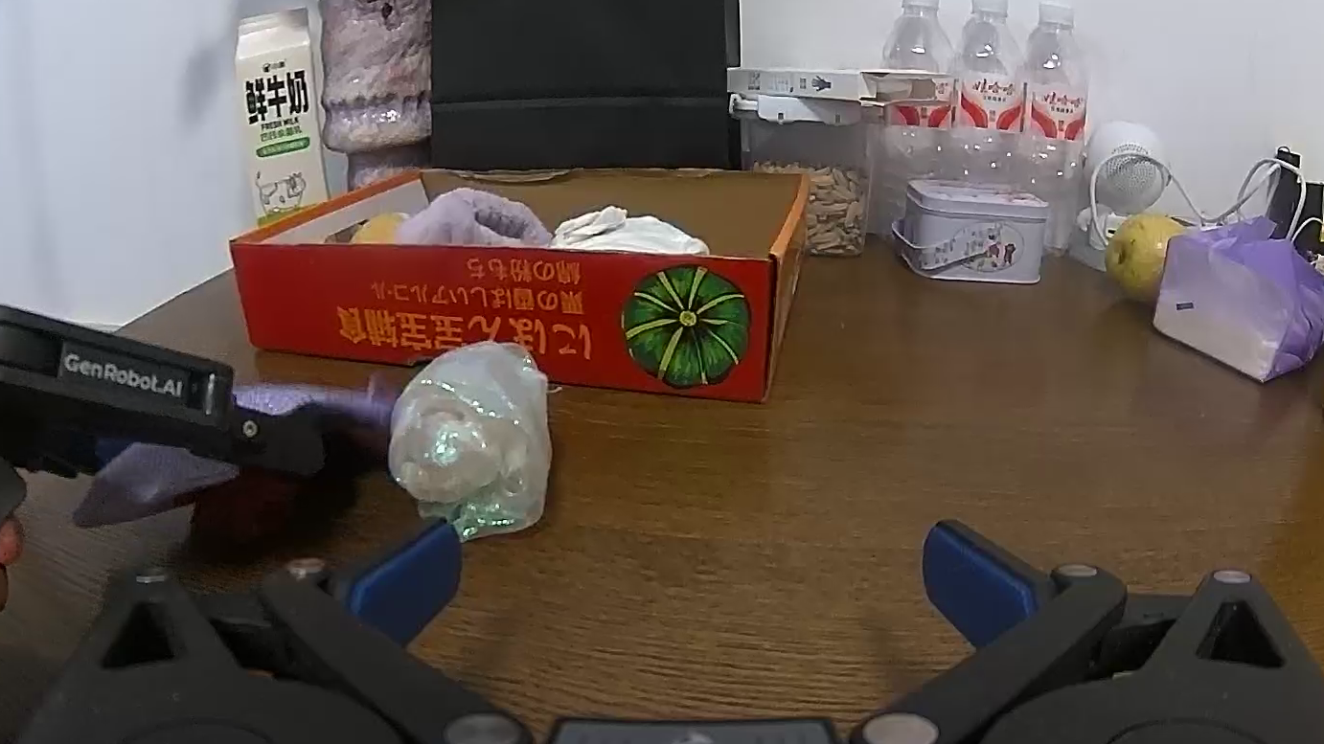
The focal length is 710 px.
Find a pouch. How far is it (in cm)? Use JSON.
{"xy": [148, 481], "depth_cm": 17.2}
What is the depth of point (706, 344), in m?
0.320
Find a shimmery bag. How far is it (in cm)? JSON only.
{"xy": [473, 423], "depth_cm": 21.6}
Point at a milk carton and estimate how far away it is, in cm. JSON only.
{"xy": [282, 117], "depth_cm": 52.7}
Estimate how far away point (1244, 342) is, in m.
0.346
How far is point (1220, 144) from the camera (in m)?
0.536
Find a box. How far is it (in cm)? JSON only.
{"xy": [502, 318], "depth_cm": 33.8}
